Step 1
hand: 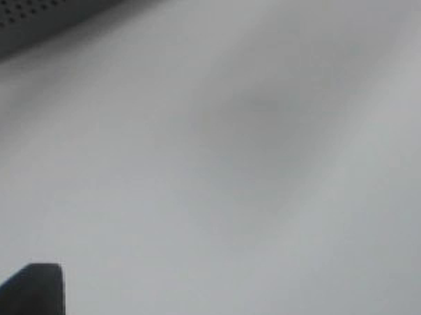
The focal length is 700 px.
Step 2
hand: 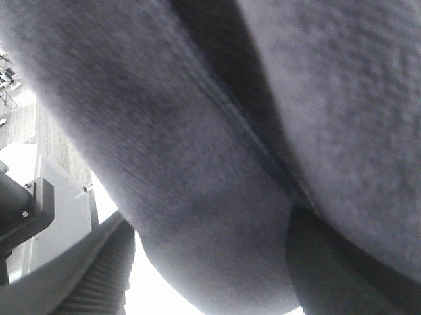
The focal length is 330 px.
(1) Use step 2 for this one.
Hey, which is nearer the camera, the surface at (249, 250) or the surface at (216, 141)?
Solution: the surface at (216, 141)
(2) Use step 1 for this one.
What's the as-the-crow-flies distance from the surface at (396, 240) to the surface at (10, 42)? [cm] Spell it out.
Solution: forty-one centimetres
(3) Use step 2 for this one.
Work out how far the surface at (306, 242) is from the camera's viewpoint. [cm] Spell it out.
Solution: ten centimetres
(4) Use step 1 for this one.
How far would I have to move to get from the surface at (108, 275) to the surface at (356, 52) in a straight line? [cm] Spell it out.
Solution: twenty-eight centimetres
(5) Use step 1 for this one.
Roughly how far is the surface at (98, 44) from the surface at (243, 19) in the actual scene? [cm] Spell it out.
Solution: fourteen centimetres
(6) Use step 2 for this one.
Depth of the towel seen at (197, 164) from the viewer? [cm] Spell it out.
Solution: ten centimetres
